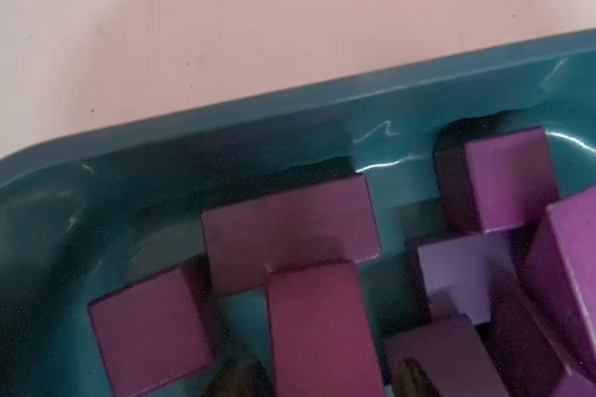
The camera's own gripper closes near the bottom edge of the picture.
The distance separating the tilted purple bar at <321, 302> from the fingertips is 3 centimeters.
